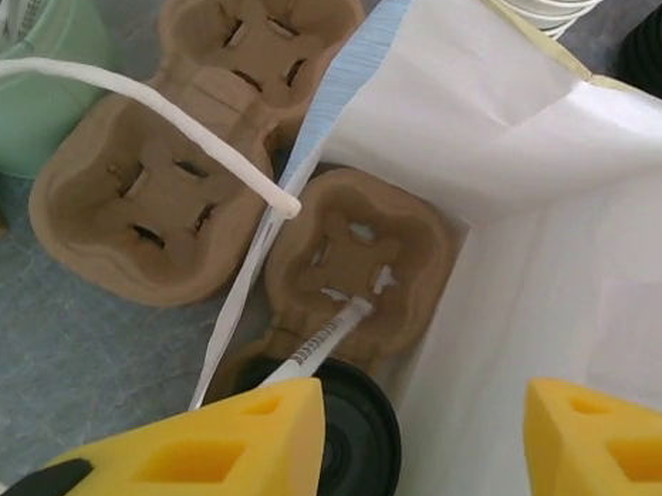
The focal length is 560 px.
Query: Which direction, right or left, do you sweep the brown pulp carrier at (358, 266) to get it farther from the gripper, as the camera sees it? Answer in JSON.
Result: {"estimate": "left"}
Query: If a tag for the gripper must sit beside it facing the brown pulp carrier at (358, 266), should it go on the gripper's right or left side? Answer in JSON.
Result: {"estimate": "left"}
